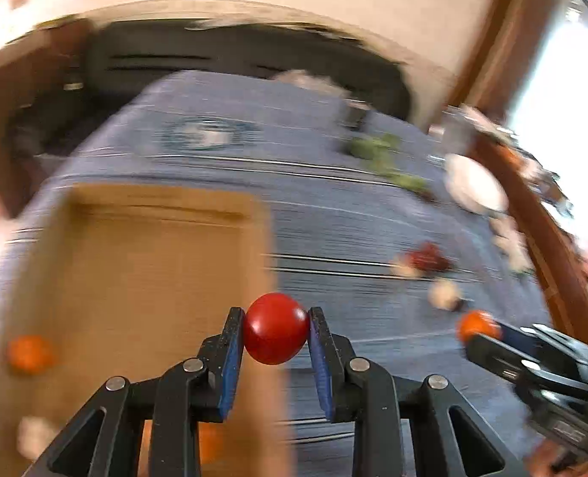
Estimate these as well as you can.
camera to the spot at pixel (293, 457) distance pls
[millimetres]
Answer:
139 mm.
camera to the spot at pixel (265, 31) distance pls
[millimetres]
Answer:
957 mm.
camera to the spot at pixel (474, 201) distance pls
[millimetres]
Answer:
407 mm.
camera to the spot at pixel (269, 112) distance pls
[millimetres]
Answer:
452 mm.
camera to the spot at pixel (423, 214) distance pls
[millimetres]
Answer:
362 mm.
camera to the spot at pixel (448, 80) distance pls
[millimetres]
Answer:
1231 mm.
